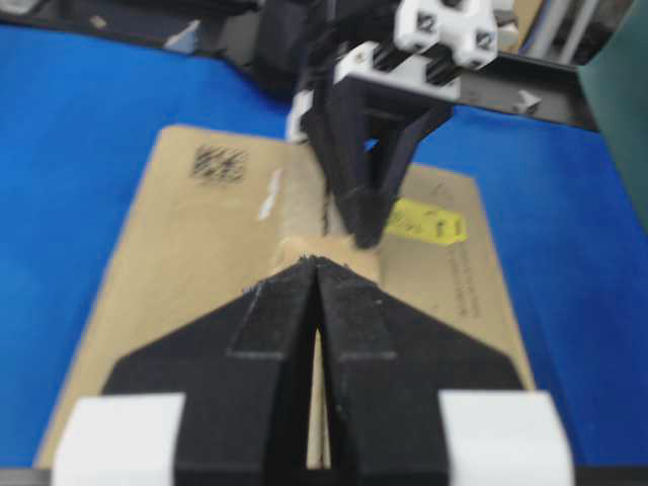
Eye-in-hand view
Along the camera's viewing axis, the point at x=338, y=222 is 0.371 meters out.
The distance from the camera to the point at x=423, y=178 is 0.427 meters.
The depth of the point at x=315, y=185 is 0.394 meters.
